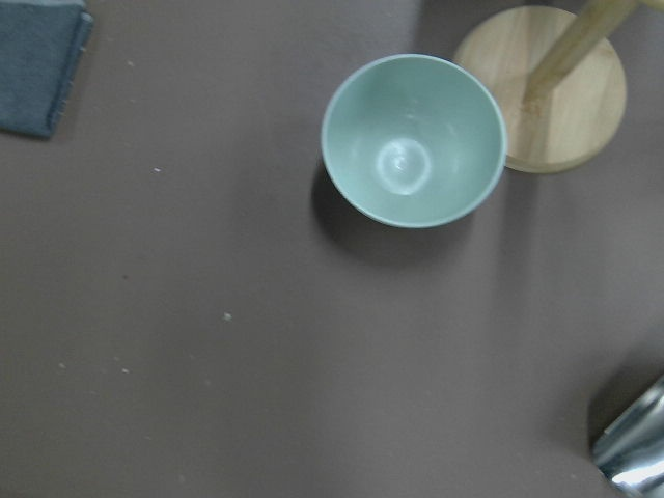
Q: Does the point at x=495, y=87 lie beyond 90 cm of the camera? Return a boolean.
A: False
Q: the depth at the point at x=50, y=369? Tell me briefly.
A: That's 37.6 cm.
Q: is the camera less than 80 cm away from the point at x=574, y=394
Return a boolean.
A: True
Q: Estimate the distance between the camera and the point at x=293, y=213. Tell me briefly.
A: 39.5 cm.
Q: Let me know the depth of the point at x=138, y=395. Tell me briefly.
A: About 37.3 cm.
Q: Could you estimate how far the point at x=126, y=462 is from the camera? Tell me briefly.
A: Looks like 36.5 cm.
Q: Could you check if the point at x=353, y=107 is closer to the camera than 20 cm? Return a boolean.
A: False
Q: If you stretched a string from the point at x=293, y=213 straight to the point at x=495, y=87, how long would it be? Tell me briefly.
A: About 20.1 cm apart.
